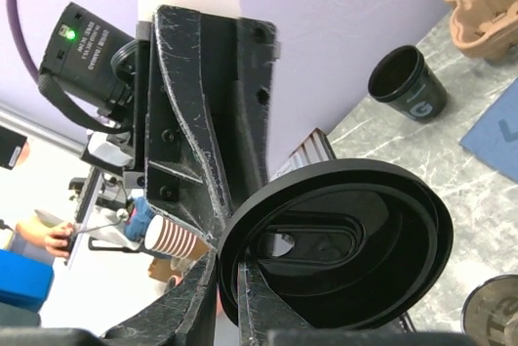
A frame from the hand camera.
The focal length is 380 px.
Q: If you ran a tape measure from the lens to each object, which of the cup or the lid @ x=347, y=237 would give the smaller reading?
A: The lid.
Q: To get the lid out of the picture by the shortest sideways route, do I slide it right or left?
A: Right.
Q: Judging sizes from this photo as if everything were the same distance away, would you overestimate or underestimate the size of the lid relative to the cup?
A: Overestimate.
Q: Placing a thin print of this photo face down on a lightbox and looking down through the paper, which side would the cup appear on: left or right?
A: Left.
